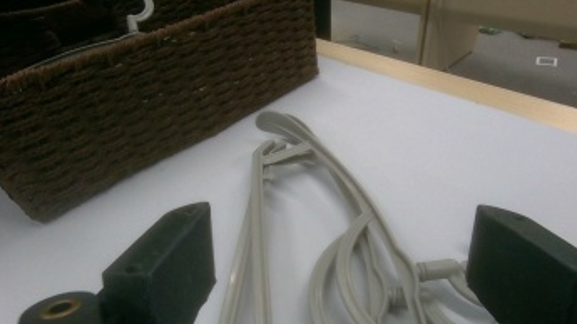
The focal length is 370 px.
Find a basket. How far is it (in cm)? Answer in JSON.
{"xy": [64, 126], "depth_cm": 30.2}
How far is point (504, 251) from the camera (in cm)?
8.5
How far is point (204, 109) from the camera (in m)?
0.390
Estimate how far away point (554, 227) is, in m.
0.280
